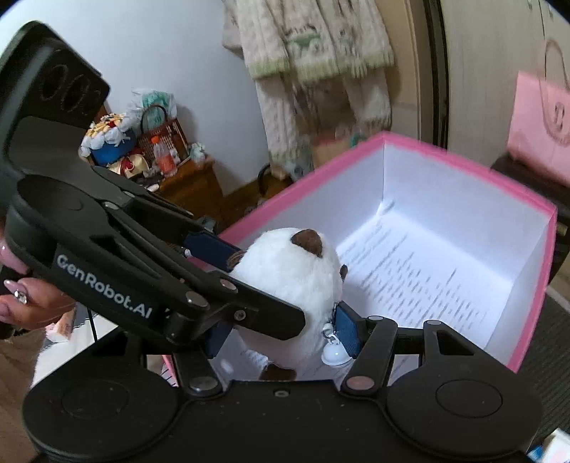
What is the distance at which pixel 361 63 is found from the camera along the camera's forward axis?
30.51 inches

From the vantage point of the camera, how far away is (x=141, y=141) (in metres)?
1.007

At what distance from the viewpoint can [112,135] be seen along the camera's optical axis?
827 mm

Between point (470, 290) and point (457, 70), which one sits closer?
point (470, 290)

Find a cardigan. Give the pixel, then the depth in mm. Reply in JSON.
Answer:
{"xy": [309, 35], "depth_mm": 639}

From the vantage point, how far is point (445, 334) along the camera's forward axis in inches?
3.04

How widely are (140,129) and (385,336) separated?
125.3 cm

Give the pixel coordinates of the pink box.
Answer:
[530,320]

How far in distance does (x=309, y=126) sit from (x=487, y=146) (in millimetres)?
943

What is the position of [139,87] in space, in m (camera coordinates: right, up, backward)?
(-0.673, 0.762, -0.965)

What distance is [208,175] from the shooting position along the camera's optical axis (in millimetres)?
1036

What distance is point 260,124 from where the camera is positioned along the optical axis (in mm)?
1445

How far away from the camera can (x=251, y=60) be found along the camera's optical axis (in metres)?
0.661

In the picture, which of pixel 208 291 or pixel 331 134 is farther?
pixel 331 134

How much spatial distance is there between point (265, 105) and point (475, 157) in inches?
30.95

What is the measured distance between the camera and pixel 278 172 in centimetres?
148.3

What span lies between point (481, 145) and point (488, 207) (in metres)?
0.774

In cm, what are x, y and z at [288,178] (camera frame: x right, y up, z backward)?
(4.9, 42.6, -161.4)

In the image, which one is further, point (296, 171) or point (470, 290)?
point (296, 171)
